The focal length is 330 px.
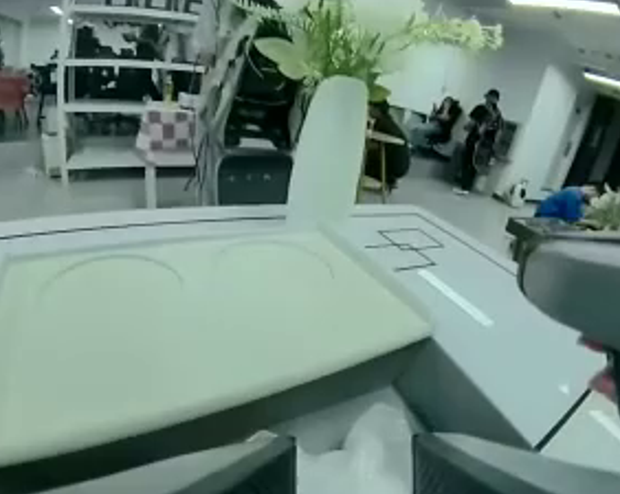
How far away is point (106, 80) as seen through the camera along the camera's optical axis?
2498 mm

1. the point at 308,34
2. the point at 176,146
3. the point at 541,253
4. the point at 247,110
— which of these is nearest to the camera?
the point at 541,253

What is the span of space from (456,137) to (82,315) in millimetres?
4687

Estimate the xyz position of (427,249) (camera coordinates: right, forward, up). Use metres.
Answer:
(0.178, 0.482, -0.002)

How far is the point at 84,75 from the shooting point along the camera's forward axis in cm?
239.9

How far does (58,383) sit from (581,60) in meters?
5.661

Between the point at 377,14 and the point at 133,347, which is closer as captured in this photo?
the point at 133,347

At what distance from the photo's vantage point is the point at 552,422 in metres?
0.209

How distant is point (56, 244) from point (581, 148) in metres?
6.108

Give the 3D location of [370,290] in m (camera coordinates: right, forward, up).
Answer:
(0.040, 0.216, -0.029)

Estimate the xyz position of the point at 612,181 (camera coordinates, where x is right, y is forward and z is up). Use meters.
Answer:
(4.554, 3.852, 1.086)

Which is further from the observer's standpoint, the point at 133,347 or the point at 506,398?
the point at 506,398

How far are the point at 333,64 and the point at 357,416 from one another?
0.305 meters

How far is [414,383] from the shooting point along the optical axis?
199 millimetres

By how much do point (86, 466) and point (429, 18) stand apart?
36.3cm

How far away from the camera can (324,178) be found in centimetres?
33.9

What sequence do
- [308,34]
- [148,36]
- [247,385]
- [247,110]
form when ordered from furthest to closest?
1. [148,36]
2. [247,110]
3. [308,34]
4. [247,385]

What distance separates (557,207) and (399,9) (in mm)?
2872

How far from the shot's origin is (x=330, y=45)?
289 millimetres

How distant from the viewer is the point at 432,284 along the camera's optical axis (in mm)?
388

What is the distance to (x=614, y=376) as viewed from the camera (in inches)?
3.45

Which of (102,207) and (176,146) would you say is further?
(102,207)

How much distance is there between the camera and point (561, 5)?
81.64 inches
